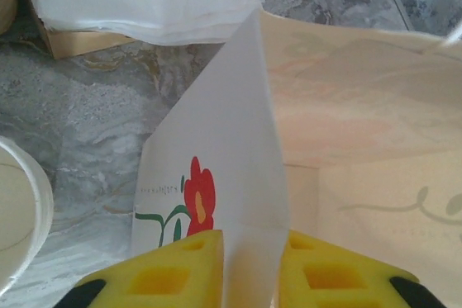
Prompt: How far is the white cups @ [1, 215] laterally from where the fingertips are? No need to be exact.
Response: 7 in left or so.

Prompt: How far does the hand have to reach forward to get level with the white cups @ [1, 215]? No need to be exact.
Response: About 4 in along the axis.

